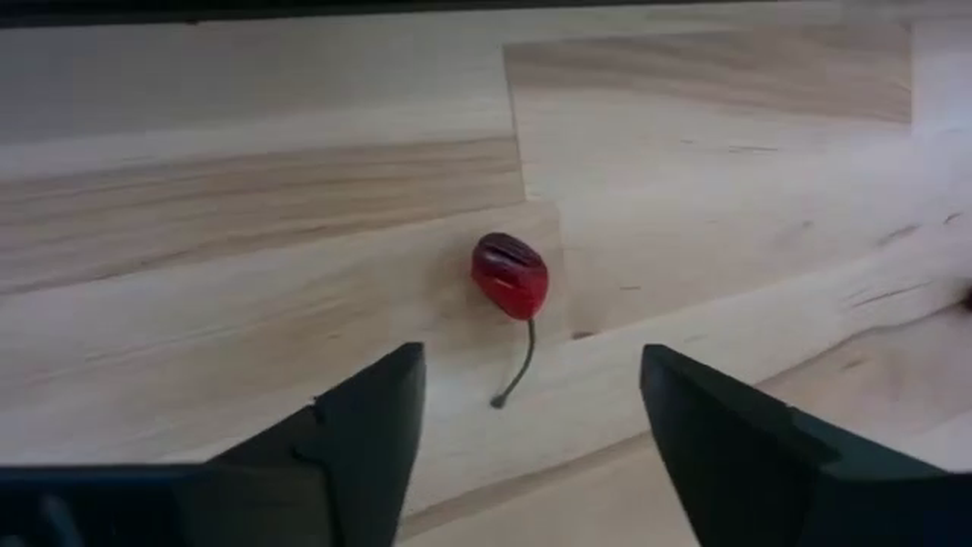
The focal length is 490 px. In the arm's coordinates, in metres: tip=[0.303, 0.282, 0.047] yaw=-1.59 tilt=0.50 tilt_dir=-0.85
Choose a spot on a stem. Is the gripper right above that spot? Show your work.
Stem: pixel (497, 401)
Spot straight below the gripper: (480, 342)
Gap right in the picture ≈ 0.005 m
Gap up in the picture ≈ -0.018 m
Picture right, in the arm's axes = (cos(yaw), sin(yaw)) = (cos(-1.59), sin(-1.59)) = (-0.019, -1.000)
Picture up, in the arm's axes = (-sin(yaw), cos(yaw)) = (1.000, -0.019)
Move = gap right × picture right + gap up × picture up = 0.005 × (-0.019, -1.000) + (-0.018) × (1.000, -0.019) = (-0.018, -0.005) m
New position = tip + move = (0.303, 0.282) + (-0.018, -0.005) = (0.285, 0.277) m
Distance to move = √((-0.018)² + (-0.005)²) = 0.019 m
Lined up (within 0.02 m)? 0.019 < 0.02, so yes
